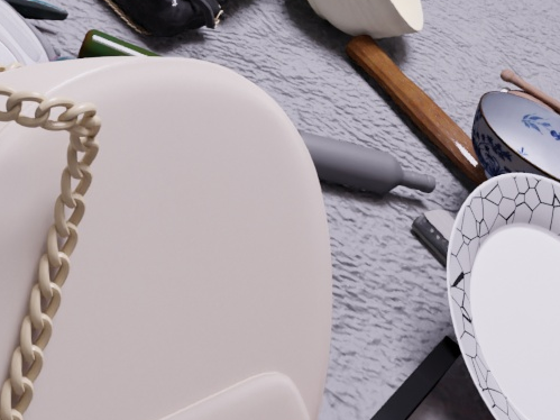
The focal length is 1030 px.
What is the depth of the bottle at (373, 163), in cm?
72.3
